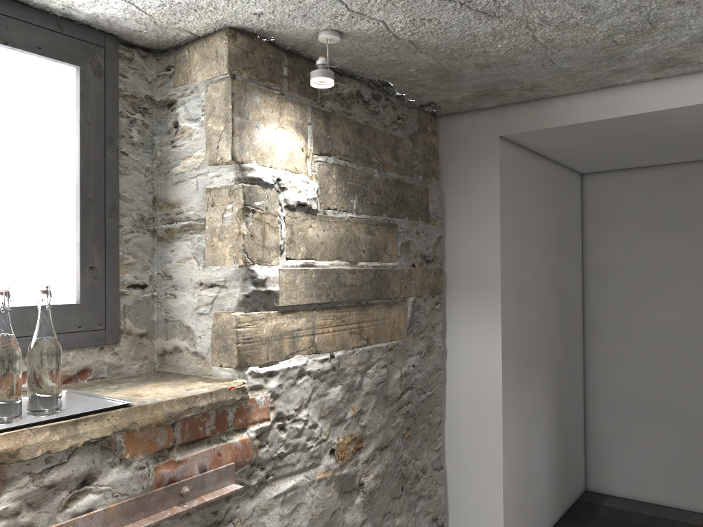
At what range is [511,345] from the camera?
286cm

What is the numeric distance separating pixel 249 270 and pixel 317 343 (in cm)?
42

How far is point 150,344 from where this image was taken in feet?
6.60

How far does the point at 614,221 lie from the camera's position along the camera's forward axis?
148 inches

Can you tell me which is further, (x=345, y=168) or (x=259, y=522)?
(x=345, y=168)

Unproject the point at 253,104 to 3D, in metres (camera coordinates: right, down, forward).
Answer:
(-0.30, -0.49, 1.89)

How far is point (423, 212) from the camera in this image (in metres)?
2.76

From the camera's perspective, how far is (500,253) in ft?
9.10

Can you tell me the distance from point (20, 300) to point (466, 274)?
6.16ft

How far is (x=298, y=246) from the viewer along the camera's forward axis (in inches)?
81.0

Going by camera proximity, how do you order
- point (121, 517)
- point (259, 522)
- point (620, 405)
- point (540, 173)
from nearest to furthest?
1. point (121, 517)
2. point (259, 522)
3. point (540, 173)
4. point (620, 405)

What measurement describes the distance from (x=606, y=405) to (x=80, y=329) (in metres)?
3.18

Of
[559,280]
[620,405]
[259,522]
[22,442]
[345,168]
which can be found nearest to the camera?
[22,442]

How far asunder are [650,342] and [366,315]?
217cm

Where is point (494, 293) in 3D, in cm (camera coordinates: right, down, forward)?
(65, 14, 279)

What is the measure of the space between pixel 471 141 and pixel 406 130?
389mm

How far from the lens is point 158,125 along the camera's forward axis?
2029 millimetres

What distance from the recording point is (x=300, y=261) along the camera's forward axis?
2.06 metres

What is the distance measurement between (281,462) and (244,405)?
282 mm

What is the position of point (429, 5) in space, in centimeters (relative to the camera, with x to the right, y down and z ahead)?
(22, -73, 172)

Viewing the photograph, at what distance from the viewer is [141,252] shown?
199cm

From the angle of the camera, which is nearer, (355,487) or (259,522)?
(259,522)
